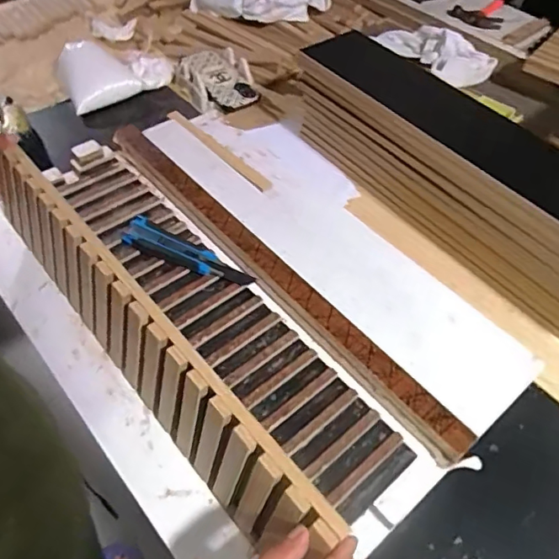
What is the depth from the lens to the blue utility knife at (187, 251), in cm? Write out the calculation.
Edge pixels: (127, 225), (247, 285)
Physical size parallel to the image plane ~ 16.5 cm
Size in pixels = sqrt((247 - 127)**2 + (285 - 225)**2) = 134 px
Focal length ~ 520 px
Depth = focal length * physical size / size in pixels = 520 * 16.5 / 134 = 64.0 cm
